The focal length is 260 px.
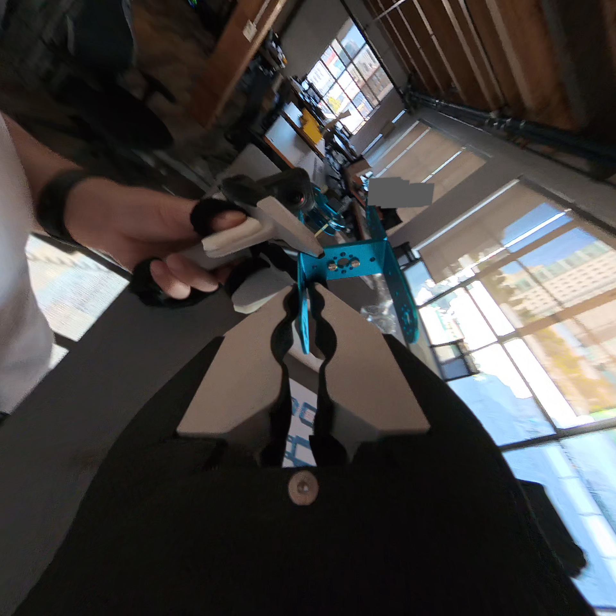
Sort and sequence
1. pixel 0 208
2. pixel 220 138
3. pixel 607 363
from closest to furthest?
pixel 0 208 → pixel 607 363 → pixel 220 138

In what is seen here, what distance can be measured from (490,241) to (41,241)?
17.425ft

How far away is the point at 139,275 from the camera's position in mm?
202

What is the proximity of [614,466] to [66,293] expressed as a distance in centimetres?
427.5

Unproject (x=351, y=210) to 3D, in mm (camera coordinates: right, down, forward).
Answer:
(628, -1412, 3735)

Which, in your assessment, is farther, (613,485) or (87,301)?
(613,485)

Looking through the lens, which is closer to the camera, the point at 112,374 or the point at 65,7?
the point at 112,374

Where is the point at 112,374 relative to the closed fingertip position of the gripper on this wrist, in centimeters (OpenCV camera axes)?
(-13.9, 6.1, 3.3)

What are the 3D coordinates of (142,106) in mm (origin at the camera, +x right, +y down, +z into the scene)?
(-1054, -1284, 1651)

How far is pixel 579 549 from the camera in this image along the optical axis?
1715 millimetres

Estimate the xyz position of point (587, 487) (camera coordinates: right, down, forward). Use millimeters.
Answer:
(2526, 1621, 2335)

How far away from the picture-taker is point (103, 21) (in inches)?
50.96

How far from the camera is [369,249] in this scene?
16.0 centimetres

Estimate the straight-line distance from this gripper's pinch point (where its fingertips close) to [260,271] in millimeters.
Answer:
71

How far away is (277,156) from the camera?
256.5 centimetres

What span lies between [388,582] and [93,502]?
2.23 inches

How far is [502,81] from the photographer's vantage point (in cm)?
387.3

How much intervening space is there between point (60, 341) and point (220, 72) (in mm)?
3209

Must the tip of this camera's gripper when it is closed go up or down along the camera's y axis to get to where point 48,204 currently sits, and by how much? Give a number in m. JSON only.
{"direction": "up", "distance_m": 0.067}

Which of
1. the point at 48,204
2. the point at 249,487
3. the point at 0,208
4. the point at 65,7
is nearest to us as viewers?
the point at 249,487

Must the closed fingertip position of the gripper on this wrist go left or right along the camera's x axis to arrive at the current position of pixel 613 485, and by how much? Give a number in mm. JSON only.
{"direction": "right", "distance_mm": 2650}

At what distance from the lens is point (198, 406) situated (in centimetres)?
7.0

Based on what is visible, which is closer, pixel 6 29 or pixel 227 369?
pixel 227 369

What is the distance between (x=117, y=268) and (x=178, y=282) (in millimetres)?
1625

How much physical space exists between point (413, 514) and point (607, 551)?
12.240ft

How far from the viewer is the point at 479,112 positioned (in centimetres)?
461.6

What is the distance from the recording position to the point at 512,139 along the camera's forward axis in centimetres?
442.4
